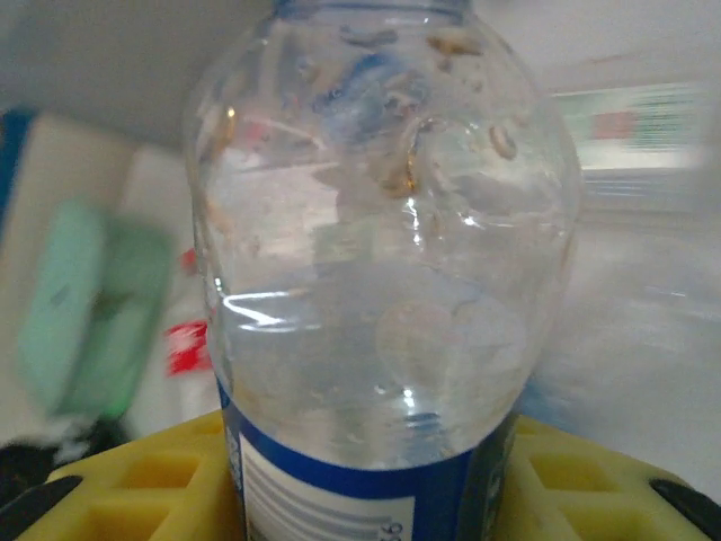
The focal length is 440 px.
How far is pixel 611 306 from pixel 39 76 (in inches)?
15.80

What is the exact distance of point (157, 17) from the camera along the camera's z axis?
332mm

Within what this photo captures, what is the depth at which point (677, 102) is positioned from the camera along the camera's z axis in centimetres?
17.7

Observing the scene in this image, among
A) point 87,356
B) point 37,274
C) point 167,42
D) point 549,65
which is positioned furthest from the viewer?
point 37,274

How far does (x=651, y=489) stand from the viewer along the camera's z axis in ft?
0.199

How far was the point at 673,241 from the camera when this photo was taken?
223 millimetres

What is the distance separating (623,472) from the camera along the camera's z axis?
65mm

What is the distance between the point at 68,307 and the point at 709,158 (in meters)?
0.627

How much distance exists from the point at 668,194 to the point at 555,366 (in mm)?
109

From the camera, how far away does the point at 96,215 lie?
0.531m

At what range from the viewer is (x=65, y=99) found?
0.328 meters

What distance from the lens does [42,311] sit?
1.958 ft

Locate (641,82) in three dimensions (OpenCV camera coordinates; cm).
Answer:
(15.8, -10.5, 24.5)

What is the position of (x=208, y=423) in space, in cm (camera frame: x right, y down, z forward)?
(-2.8, 2.8, 8.2)

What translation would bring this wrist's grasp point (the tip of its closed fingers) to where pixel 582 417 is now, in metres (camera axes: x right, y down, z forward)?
(0.120, 0.045, 0.143)

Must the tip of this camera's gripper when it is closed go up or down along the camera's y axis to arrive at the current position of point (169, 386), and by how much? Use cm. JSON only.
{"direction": "down", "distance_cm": 10.2}

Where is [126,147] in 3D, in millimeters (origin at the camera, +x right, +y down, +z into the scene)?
(-389, -207, 738)

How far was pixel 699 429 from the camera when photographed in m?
0.205

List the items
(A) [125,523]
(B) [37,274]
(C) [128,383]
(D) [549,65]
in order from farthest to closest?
1. (B) [37,274]
2. (C) [128,383]
3. (D) [549,65]
4. (A) [125,523]

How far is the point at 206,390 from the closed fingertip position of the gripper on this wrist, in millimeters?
337

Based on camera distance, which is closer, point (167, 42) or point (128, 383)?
point (167, 42)

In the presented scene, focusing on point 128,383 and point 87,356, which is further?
point 128,383

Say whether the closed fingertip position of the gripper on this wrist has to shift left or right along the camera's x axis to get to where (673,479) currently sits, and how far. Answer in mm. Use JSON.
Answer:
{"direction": "right", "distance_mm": 45}

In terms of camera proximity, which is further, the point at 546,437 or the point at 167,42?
the point at 167,42

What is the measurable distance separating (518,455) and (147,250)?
1.809 feet

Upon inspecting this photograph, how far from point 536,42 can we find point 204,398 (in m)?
0.380
